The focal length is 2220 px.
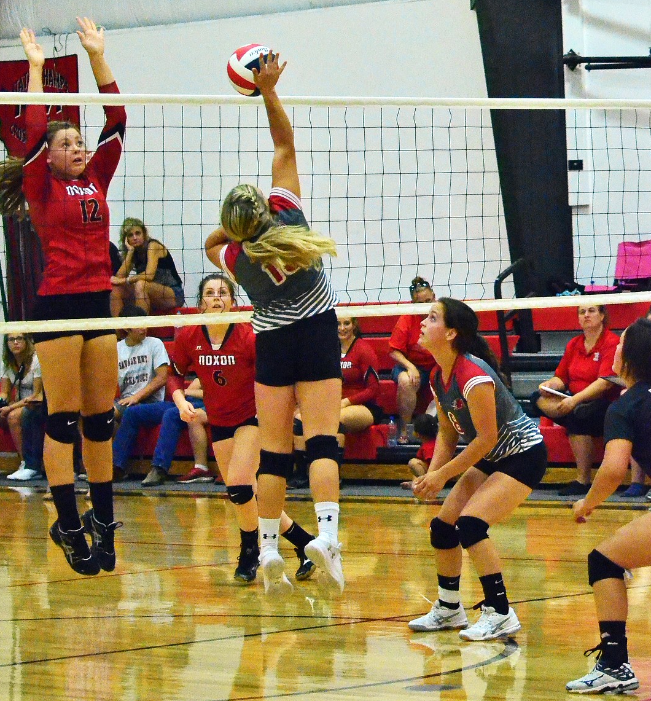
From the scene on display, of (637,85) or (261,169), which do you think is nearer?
(637,85)

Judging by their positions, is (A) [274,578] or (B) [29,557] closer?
(A) [274,578]

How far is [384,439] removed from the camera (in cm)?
1683

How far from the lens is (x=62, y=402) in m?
8.98

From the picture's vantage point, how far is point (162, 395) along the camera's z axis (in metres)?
18.7

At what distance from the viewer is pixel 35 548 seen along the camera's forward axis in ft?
42.2

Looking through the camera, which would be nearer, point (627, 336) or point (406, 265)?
point (627, 336)

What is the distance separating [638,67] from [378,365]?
3.57 meters

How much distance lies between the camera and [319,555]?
7.78m

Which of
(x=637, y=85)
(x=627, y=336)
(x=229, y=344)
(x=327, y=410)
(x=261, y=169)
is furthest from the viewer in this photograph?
(x=261, y=169)

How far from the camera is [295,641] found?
8151 mm

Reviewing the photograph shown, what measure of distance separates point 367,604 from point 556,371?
666cm

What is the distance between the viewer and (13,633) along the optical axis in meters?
8.62

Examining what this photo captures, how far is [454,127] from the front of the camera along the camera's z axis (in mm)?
20227

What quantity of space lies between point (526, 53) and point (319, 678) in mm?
11934

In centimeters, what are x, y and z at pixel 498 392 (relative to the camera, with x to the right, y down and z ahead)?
(65, 16, 835)

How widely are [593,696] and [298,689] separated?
3.05 feet

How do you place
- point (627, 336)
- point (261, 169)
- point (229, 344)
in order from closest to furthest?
point (627, 336) → point (229, 344) → point (261, 169)

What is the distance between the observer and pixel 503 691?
6703 mm

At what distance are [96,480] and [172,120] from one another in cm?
1310

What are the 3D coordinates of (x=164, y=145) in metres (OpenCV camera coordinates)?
(-1.69, -2.15, 23.30)

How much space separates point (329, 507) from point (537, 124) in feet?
34.9

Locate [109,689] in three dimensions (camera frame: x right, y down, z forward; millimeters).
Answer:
(-683, 1068, 7000)
